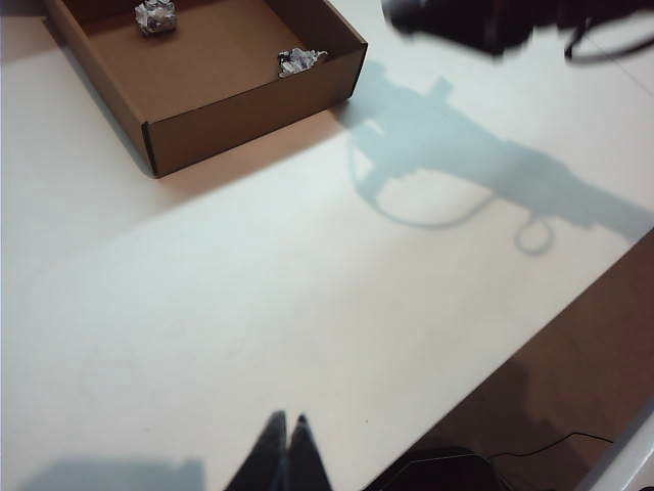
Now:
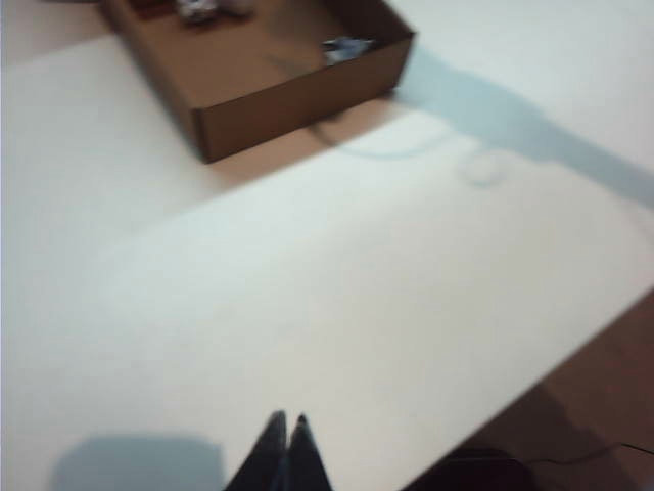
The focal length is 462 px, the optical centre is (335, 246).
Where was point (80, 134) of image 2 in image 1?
[25, 149]
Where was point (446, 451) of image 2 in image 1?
[399, 454]
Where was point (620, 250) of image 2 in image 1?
[561, 252]
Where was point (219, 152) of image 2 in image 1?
[168, 167]
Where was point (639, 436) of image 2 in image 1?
[594, 425]
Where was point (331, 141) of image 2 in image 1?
[283, 152]
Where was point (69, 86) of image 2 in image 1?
[14, 100]
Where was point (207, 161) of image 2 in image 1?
[157, 175]
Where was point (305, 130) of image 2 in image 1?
[256, 142]
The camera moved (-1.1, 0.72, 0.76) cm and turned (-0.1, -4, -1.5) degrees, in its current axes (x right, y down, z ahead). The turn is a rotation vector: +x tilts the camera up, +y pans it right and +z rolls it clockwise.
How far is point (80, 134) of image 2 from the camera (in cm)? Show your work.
Match in image 1: (25, 149)
Lens distortion: small
With the camera's turn undone = (25, 149) rotated by (0.1, 4, 1.5) degrees = (72, 145)
Parallax in y = 145 − 134 = 11 px
Pixels from centre = 145 − 246 = -101 px
Depth = (focal length × move down − pixels from centre × move ahead) ÷ parallax = (462 × 0.72 − (-101) × 0.76) ÷ 11 = (332.64 − (-76.76)) ÷ 11 = 409.4 ÷ 11 = 37.2 cm
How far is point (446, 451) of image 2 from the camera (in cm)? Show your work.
Match in image 1: (399, 454)
Lens distortion: small
With the camera's turn undone = (399, 454) rotated by (0.1, 4, 1.5) degrees = (427, 458)
Parallax in x = 427 − 446 = -19 px
Pixels from centre = 427 − 335 = 92 px
Depth = (focal length × move right − pixels from centre × move ahead) ÷ parallax = (462 × (-1.1) − 92 × 0.76) ÷ (-19) = (-508.2 − 69.92) ÷ (-19) = -578.12 ÷ (-19) = 30.4 cm
